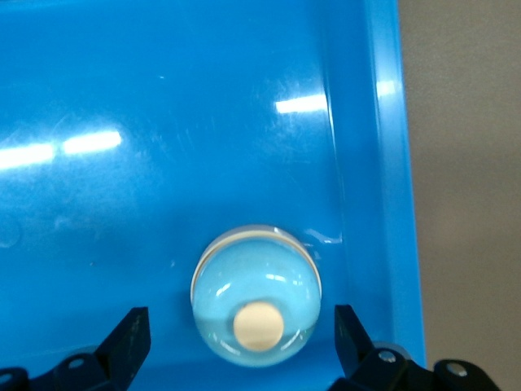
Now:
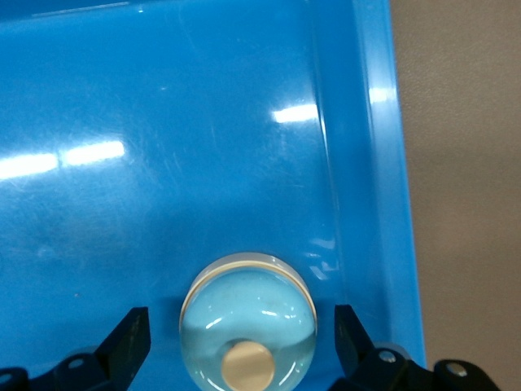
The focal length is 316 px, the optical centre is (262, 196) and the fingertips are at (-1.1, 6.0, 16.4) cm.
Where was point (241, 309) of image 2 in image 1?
[251, 274]
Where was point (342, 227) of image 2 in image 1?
[347, 220]
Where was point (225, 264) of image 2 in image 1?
[233, 234]
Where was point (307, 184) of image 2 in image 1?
[314, 172]
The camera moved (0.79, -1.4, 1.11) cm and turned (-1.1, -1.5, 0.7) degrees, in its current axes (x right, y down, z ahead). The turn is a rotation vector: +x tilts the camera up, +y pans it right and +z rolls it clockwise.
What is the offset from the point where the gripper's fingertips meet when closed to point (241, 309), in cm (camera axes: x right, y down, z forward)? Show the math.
Match in image 1: (251, 274)
Lens distortion: small
Without the rotation = (251, 274) rotated by (1.1, 1.5, -0.7) degrees = (260, 268)
Parallax in y = 268 - 309 = -41 px
Pixels from centre = 268 - 196 = 72 px
Depth = (focal length × move down - pixels from centre × move ahead) / parallax = (316 × (-1.4) - 72 × 1.11) / (-41) = (-442.4 - 79.92) / (-41) = -522.32 / (-41) = 12.7 cm
Right of the camera = (x - centre x) × depth / focal length = (241 - 262) × 12.7 / 316 = -0.8 cm
Down from the camera = (y - centre y) × depth / focal length = (309 - 196) × 12.7 / 316 = 4.5 cm
From the fingertips = (right, down, depth) - fingertips = (-0.8, 4.5, 12.7) - (-1.1, 6.0, 16.4) = (0.3, -1.5, -3.7) cm
Between the fingers? no
